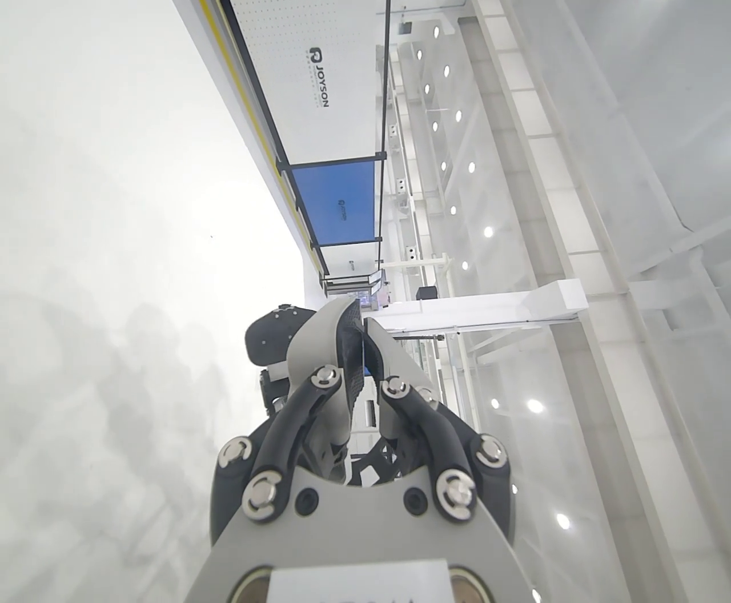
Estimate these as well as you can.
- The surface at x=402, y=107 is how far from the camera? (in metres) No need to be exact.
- about 5.37 metres
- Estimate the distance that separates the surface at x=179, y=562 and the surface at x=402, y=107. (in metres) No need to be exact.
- about 7.00 metres
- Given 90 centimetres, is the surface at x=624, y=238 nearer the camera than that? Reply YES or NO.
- NO
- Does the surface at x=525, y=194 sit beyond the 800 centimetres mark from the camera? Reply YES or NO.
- NO
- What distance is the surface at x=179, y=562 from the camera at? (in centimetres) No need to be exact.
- about 22 centimetres
